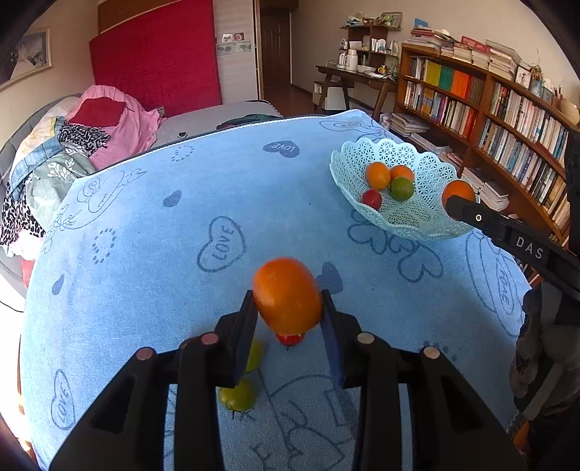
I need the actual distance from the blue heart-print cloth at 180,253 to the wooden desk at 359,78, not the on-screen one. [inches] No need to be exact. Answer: about 79 inches
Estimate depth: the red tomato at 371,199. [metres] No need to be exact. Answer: about 0.26 metres
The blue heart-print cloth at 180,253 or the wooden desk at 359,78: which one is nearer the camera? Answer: the blue heart-print cloth
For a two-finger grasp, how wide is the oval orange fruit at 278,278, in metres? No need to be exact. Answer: about 0.03 metres
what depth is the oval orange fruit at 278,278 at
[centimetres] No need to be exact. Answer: about 10 centimetres
